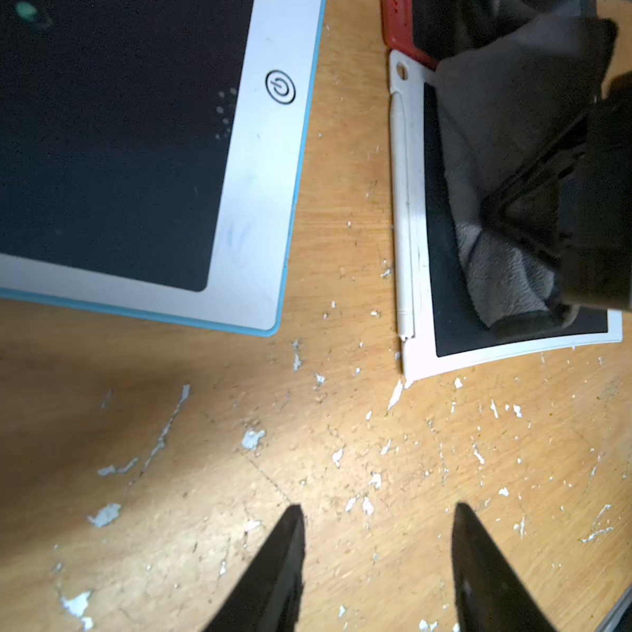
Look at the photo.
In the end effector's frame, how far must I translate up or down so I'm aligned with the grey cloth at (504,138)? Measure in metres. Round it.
up 0.08 m
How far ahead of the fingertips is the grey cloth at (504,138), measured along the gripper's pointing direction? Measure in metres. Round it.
approximately 0.13 m
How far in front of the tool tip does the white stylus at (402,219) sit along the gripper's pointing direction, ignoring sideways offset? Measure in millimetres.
approximately 123 mm
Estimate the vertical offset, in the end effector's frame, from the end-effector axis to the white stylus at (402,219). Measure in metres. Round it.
up 0.05 m
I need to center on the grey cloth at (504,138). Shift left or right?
right
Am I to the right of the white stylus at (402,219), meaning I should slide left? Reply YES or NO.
NO
